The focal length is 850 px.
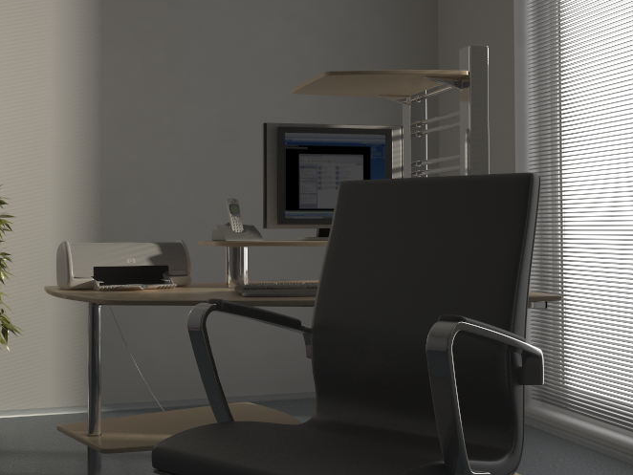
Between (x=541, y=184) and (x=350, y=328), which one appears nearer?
(x=350, y=328)

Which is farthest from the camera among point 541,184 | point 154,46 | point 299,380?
point 299,380

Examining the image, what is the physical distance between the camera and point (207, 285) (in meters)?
3.01

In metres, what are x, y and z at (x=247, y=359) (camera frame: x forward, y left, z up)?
(4.61, 0.38, -0.66)

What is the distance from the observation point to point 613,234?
3650 mm

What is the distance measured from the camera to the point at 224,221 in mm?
4558

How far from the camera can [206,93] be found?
14.8ft

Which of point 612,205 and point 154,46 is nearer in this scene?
point 612,205

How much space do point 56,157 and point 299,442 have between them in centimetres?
313

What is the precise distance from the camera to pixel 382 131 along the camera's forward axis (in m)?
3.08

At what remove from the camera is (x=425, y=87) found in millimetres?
3167

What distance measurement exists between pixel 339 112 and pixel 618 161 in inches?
62.5

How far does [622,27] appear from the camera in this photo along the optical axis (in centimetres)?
375

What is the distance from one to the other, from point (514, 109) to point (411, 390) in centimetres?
272

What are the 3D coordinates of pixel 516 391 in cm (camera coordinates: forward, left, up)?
(169, -39, -30)

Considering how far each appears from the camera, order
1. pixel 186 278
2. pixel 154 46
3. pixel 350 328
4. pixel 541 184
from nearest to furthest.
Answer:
1. pixel 350 328
2. pixel 186 278
3. pixel 541 184
4. pixel 154 46

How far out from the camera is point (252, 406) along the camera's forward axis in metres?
3.13

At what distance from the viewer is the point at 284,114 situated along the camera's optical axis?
15.3ft

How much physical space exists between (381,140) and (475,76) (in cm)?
40

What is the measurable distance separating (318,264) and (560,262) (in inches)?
51.0

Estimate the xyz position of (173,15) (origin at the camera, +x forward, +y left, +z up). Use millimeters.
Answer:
(4459, 763, 1184)

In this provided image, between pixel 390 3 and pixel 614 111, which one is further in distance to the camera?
pixel 390 3

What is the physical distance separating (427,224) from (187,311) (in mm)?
2827
